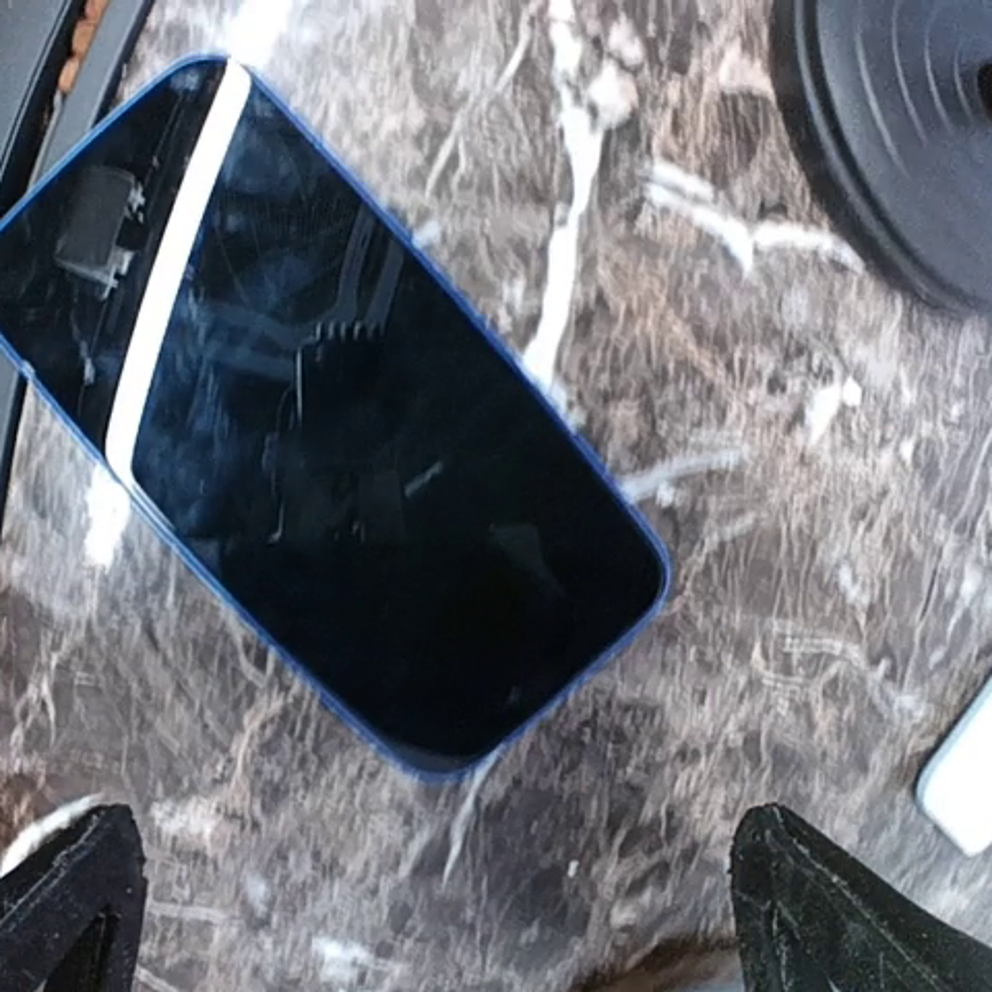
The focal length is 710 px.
Prompt: how far do the fingers have to go forward to get to the phone at (311, 414)
Tell me briefly.
Response: I'd say 0.060 m.

Prompt: need to line up on the phone at (311, 414), how much each way
Tell me briefly.
Response: The offset is 0.023 m to the left and 0.046 m up.

